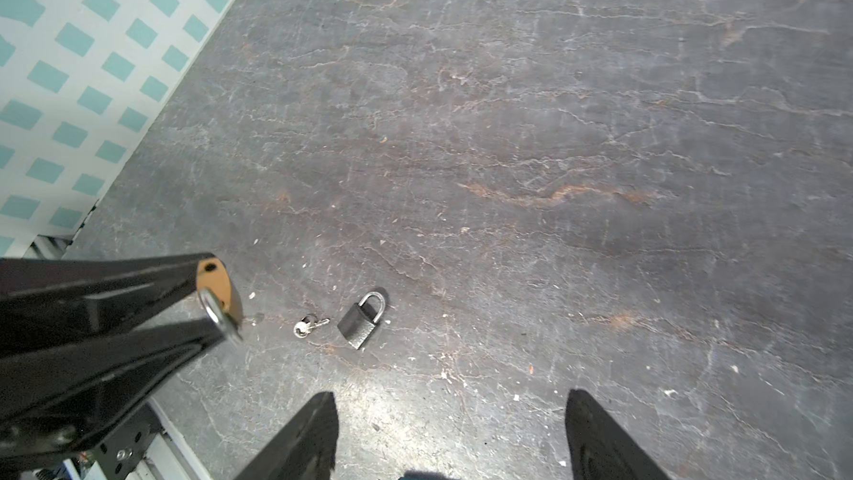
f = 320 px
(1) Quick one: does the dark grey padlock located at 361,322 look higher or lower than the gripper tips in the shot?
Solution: The dark grey padlock located at 361,322 is higher in the shot.
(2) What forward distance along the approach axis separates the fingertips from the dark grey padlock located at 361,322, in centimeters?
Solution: 17.8 cm or so.
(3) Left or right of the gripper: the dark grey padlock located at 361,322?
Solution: For the dark grey padlock located at 361,322, it's left.
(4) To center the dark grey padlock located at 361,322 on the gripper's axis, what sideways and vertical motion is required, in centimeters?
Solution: To center the dark grey padlock located at 361,322 on the tool axis, the gripper moves 8.3 cm to the left and 12.4 cm down.
